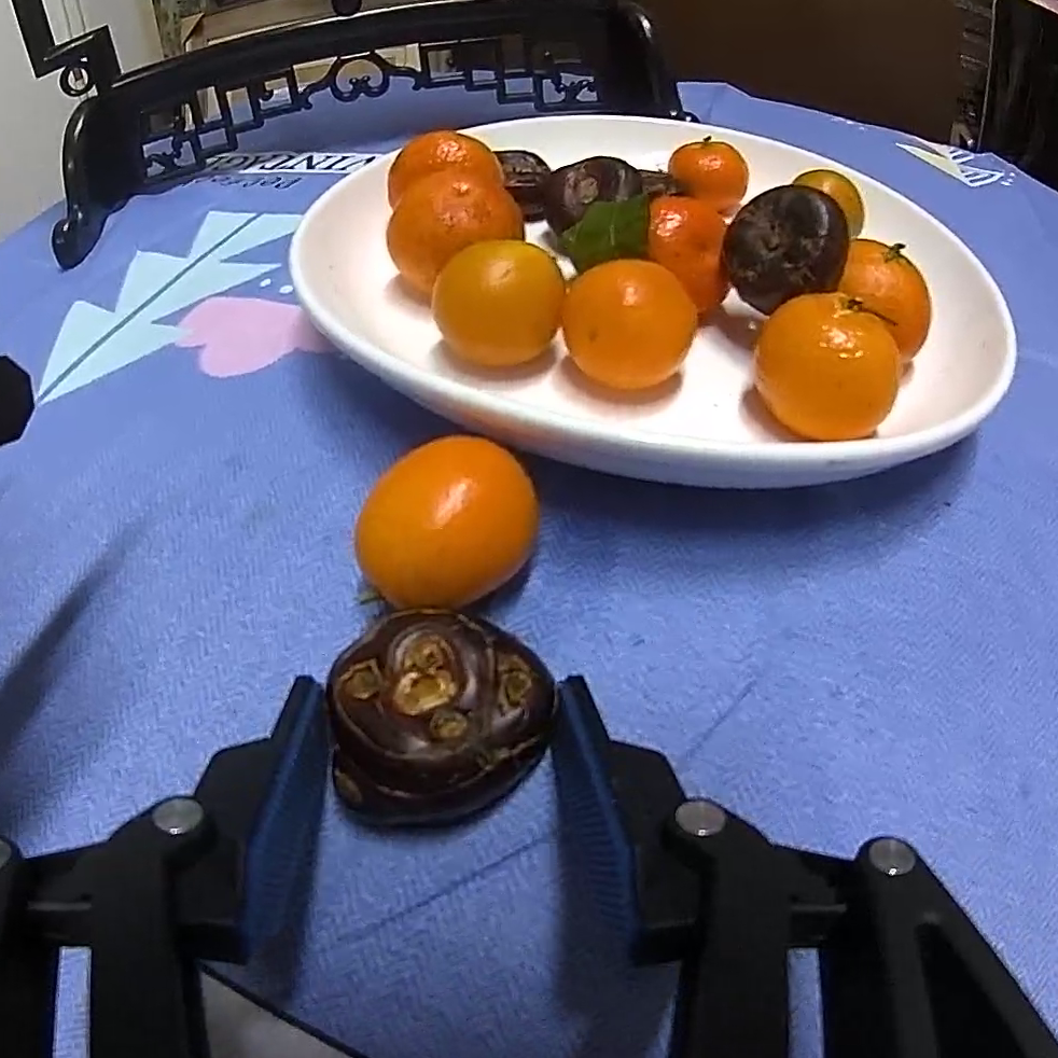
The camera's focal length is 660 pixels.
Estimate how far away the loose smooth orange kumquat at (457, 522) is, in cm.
13.7
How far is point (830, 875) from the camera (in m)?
0.07
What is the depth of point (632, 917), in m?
0.06
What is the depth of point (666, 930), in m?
0.06
